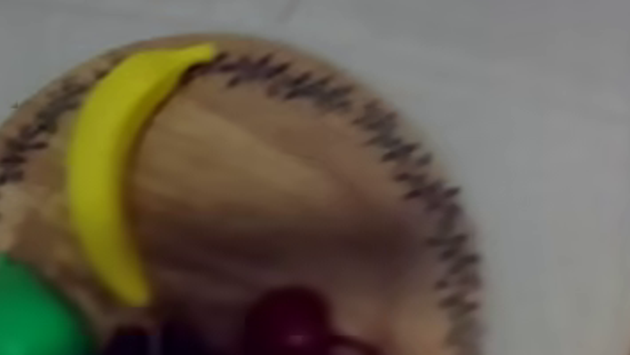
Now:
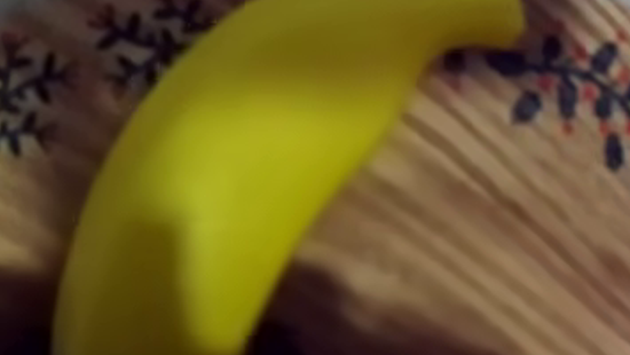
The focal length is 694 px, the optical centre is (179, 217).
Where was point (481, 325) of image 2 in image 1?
[230, 160]
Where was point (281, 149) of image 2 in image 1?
[136, 88]
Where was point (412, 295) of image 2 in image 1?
[201, 150]
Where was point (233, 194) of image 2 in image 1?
[123, 99]
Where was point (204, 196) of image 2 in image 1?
[115, 99]
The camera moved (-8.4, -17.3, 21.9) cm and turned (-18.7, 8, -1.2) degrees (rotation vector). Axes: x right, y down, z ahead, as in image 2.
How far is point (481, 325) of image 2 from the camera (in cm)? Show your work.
In image 1: (230, 160)
Lens distortion: too large to triangulate
Depth: about 13.1 cm
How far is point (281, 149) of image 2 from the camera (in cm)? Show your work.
In image 1: (136, 88)
Lens distortion: small
Corrected for the turn = (136, 88) rotated by (18.7, -8, 1.2) degrees = (30, -179)
Disparity in y = -179 - 149 = -328 px
Pixels from centre = -179 - 217 = -396 px
Depth = (focal length * move down - pixels from centre * move ahead) / disparity = (694 * (-17.3) - (-396) * 21.9) / (-328) = (-12006.2 - (-8672.4)) / (-328) = -3333.8 / (-328) = 10.2 cm
